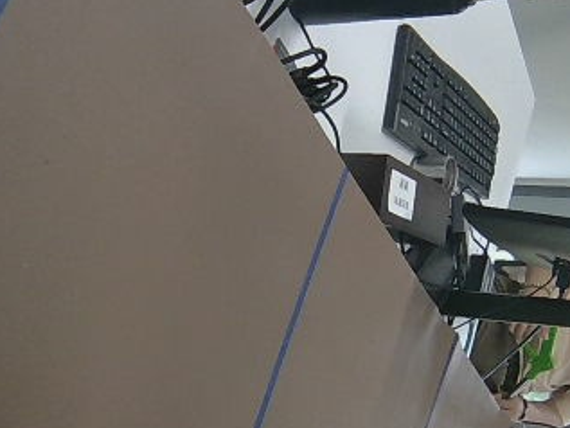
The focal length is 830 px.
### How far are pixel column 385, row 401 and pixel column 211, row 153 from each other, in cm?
44.6

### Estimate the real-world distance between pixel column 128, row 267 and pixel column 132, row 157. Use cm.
7.3

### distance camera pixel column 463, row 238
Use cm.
128.1

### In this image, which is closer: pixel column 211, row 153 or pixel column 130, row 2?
pixel column 130, row 2

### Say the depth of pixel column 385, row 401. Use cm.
95.2

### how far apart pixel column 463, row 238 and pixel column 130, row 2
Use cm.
83.7

